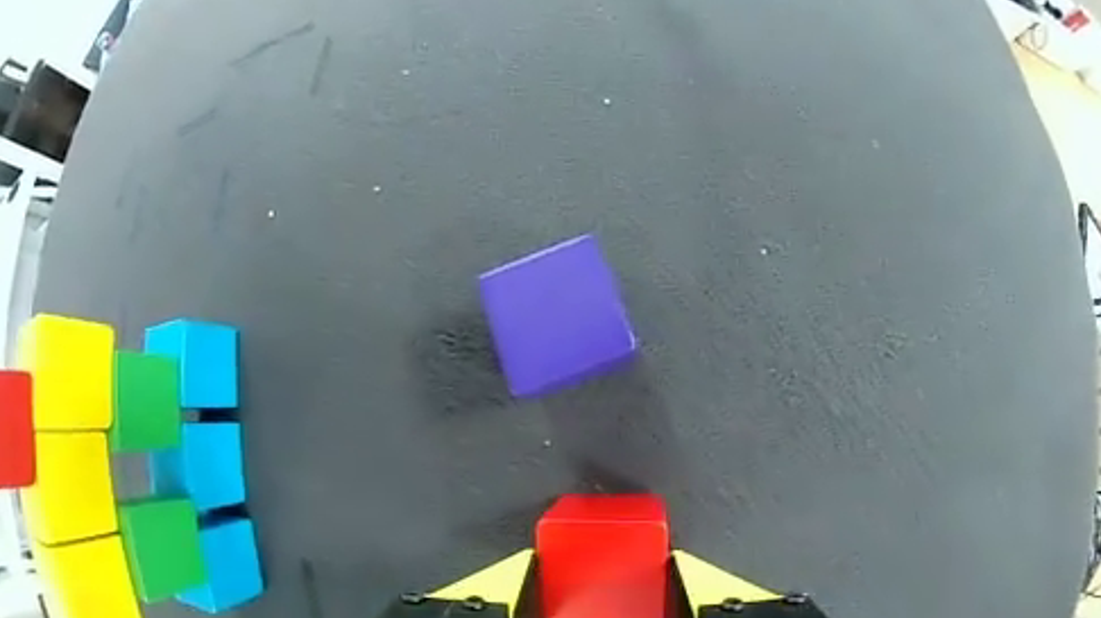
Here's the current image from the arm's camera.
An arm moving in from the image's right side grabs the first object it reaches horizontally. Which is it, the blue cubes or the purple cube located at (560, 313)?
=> the purple cube
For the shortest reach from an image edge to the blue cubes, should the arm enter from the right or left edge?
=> left
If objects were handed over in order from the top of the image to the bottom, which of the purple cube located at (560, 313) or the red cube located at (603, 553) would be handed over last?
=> the red cube
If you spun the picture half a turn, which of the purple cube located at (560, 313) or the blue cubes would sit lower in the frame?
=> the purple cube
